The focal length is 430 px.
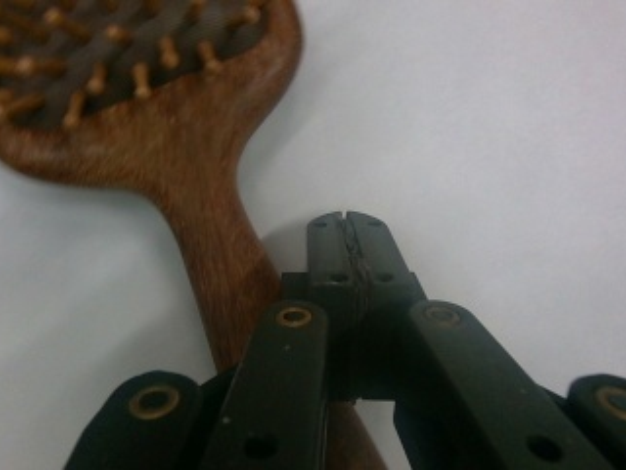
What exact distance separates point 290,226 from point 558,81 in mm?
88

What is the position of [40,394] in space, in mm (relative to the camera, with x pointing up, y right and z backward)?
(-40, -69, -104)

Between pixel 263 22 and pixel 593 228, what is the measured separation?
0.102 metres

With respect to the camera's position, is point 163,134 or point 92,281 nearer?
point 163,134

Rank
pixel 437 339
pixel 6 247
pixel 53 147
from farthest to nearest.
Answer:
pixel 6 247 > pixel 53 147 > pixel 437 339

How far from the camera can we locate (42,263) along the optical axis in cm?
10.8

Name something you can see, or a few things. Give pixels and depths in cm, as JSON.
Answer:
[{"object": "brush handle", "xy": [216, 255], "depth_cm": 8.3}]

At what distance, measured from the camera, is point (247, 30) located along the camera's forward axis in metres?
0.088

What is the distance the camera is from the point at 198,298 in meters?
0.084

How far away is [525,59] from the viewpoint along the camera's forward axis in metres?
0.123

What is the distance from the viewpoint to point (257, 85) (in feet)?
0.287

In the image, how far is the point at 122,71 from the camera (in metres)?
0.086

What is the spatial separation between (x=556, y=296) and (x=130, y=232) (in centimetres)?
11.5

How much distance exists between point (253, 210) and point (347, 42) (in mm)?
55

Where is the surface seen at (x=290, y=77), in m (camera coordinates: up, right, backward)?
(0.034, -0.005, -0.091)

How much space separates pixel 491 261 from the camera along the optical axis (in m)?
0.116

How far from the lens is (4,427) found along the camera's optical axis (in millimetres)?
103

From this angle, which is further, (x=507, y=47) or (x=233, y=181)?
(x=507, y=47)
